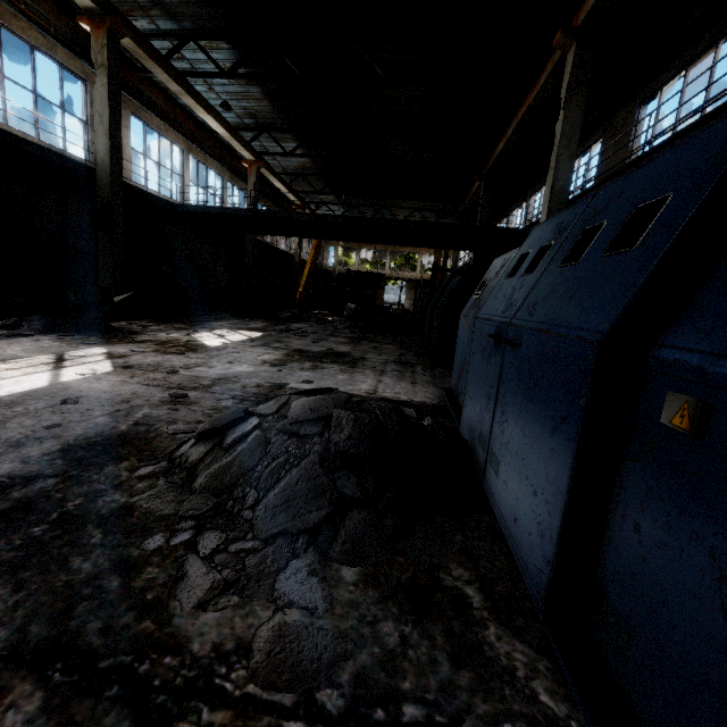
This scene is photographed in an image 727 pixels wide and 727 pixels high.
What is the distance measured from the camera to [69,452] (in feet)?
7.52

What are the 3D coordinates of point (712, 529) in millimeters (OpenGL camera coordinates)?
(783, -373, -815)

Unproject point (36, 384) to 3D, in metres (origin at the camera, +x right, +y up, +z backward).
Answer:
(-3.20, -0.21, -3.57)

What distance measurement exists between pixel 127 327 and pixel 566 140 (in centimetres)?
1122

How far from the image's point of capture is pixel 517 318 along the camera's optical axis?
210cm

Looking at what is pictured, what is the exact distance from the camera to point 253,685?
1.05 meters

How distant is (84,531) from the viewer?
1.61 meters

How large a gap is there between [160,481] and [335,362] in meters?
4.23

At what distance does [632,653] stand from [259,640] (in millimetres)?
1106

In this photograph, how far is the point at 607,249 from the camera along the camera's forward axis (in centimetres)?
151

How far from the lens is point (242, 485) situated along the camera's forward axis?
1911 mm

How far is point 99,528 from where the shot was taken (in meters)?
1.63

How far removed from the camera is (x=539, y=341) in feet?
5.56

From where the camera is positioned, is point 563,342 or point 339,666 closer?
point 339,666

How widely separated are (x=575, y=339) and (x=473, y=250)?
57.7ft

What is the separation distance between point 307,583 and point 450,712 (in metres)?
0.63

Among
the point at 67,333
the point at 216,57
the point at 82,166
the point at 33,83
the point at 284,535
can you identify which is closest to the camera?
the point at 284,535

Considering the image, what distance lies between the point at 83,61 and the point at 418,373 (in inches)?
628

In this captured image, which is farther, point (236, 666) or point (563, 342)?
point (563, 342)

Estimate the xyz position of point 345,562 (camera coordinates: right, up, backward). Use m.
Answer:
(-0.08, -0.86, -1.56)

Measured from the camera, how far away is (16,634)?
1.13m

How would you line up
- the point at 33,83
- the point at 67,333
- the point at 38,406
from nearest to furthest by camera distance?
1. the point at 38,406
2. the point at 67,333
3. the point at 33,83
